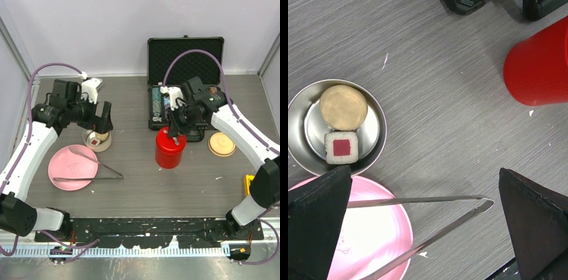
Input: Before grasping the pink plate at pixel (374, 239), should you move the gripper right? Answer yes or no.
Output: No
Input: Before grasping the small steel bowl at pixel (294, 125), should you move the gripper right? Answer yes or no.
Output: No
